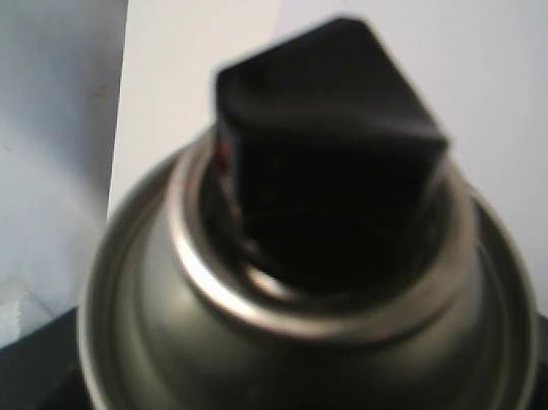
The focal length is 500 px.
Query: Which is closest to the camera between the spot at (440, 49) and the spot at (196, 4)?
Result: The spot at (440, 49)
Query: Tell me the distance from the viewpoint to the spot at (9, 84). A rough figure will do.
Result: 434 mm
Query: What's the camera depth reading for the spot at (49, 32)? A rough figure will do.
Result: 432 mm
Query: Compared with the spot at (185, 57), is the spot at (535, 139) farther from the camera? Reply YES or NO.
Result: NO
